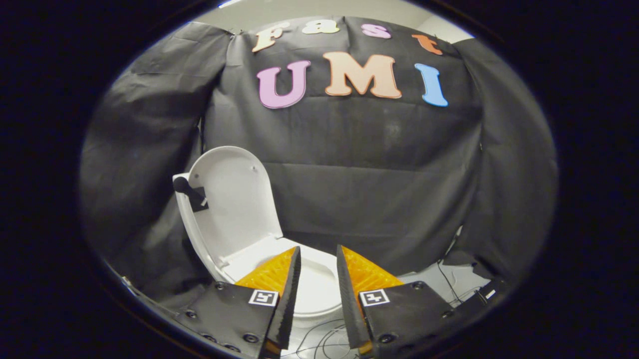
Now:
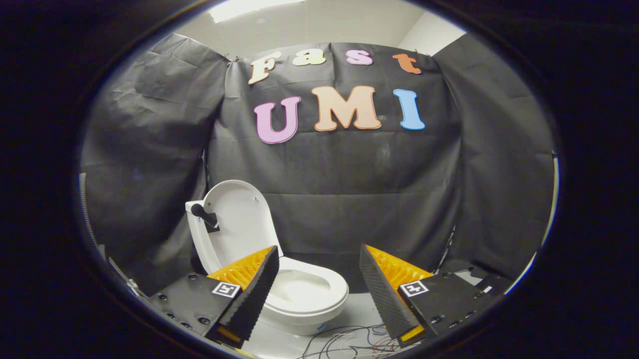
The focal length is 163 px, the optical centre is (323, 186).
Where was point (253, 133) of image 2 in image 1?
[255, 99]
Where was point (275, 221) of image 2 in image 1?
[275, 195]
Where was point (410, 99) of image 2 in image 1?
[432, 75]
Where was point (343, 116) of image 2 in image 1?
[358, 82]
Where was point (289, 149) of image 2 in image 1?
[295, 114]
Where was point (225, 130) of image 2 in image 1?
[224, 97]
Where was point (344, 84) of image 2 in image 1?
[360, 51]
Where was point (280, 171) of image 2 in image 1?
[284, 139]
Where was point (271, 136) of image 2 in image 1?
[275, 101]
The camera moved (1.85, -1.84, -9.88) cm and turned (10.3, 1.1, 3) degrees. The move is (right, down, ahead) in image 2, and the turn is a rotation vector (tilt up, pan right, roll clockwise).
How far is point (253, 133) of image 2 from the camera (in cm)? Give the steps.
Same point in image 1: (255, 99)
Lens distortion: too large to triangulate
Estimated depth ≈ 88.6 cm
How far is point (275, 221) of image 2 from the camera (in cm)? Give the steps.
Same point in image 1: (275, 195)
Lens distortion: too large to triangulate
Estimated depth ≈ 87.1 cm
